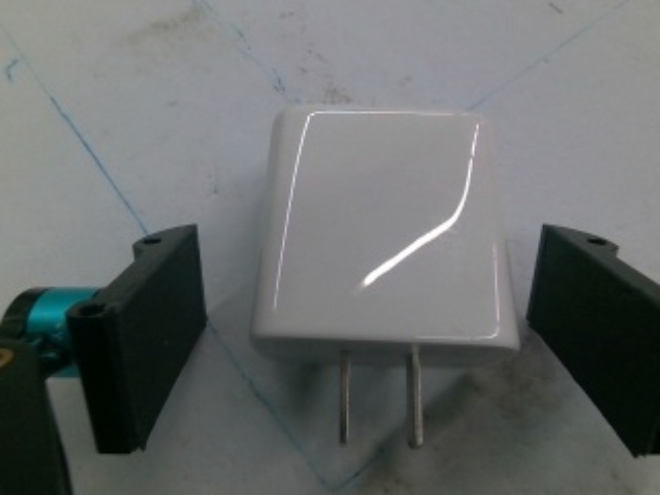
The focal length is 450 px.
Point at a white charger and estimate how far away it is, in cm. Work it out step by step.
Pixel: (384, 275)
Edges: (260, 272), (508, 282)
Size in the image = sqrt((508 - 260)^2 + (282 - 272)^2) = 248 px
True size ≈ 4.5 cm
Depth = focal length * true size / size in the image = 450 * 4.5 / 248 = 8.2 cm
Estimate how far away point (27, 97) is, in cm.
12.7
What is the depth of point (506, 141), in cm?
12.3
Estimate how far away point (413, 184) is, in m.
0.088
